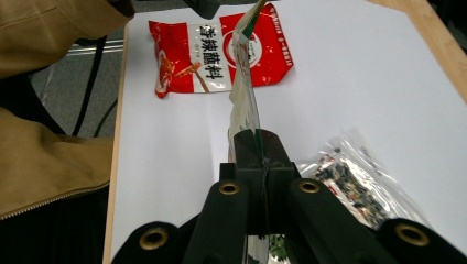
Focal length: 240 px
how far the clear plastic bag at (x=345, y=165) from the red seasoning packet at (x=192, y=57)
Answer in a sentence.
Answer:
The red seasoning packet at (x=192, y=57) lies at a distance from the clear plastic bag at (x=345, y=165) of about 27.1 cm.
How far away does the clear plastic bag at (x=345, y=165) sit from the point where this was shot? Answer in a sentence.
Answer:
The clear plastic bag at (x=345, y=165) lies at roughly 29.8 cm from the camera.
